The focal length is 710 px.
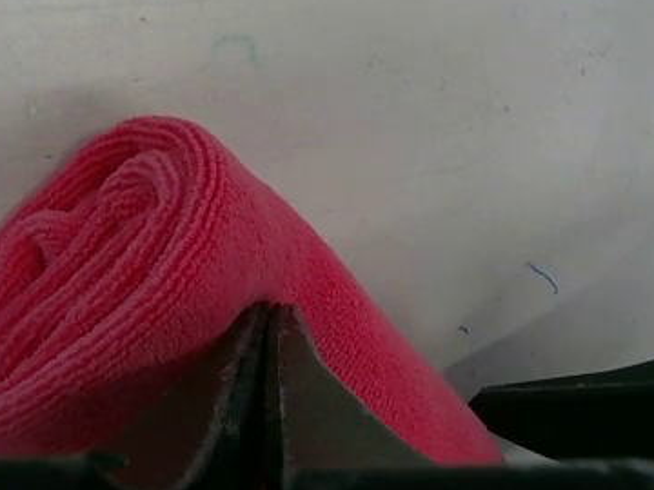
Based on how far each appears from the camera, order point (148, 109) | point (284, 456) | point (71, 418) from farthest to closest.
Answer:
point (148, 109) > point (71, 418) > point (284, 456)

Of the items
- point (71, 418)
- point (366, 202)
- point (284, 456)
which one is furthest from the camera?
point (366, 202)

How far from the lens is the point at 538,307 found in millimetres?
267

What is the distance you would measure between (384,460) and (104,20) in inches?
4.70

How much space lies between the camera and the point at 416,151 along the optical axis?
21.7cm

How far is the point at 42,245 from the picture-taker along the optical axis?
144 millimetres

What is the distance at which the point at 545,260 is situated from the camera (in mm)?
266

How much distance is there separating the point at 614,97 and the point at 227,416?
0.241 m

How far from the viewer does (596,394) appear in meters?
0.203

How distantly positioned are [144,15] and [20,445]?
9.5 cm

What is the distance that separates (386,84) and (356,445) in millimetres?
144

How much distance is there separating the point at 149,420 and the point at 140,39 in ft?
0.329

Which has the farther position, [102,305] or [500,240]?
[500,240]

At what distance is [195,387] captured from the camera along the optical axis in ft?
0.327

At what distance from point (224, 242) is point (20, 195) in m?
0.050

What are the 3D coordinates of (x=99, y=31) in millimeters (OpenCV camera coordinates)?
(-51, -47, 153)

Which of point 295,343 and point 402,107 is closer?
point 295,343

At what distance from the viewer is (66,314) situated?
0.134m

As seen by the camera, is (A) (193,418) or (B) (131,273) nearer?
(A) (193,418)

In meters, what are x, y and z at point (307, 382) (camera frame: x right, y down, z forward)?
(-0.003, 0.019, 0.102)

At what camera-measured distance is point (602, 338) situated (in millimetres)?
297

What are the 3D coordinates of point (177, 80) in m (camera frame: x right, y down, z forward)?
(-0.036, -0.039, 0.166)

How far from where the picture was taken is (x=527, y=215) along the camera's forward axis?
25.5 cm
